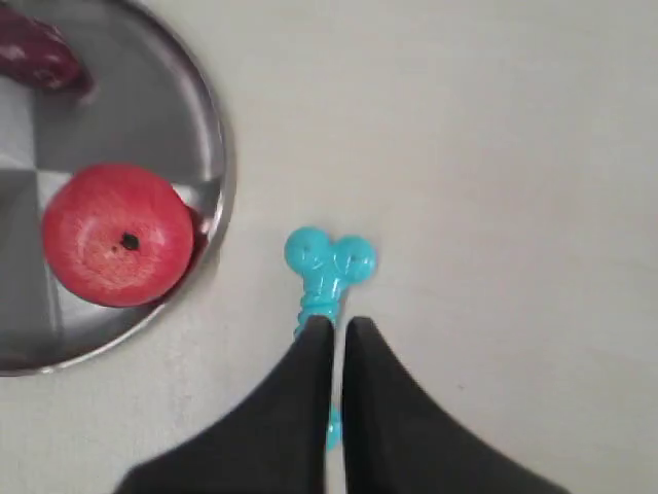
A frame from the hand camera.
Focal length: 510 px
I'm trying to tell which is farther from the camera, point (651, 29) or point (306, 244). Answer: Point (651, 29).
quick q: point (393, 95) under 900 millimeters from the cam? Answer yes or no. Answer: Yes.
From where this photo was taken, how far away is point (50, 120), in mm? Answer: 336 millimeters.
